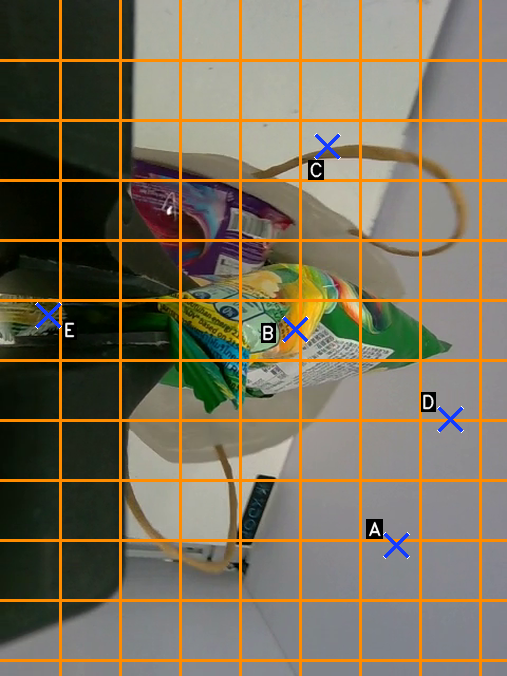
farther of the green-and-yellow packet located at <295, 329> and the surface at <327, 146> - the surface at <327, 146>
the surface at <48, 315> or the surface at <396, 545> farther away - the surface at <396, 545>
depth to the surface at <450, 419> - 41.8 cm
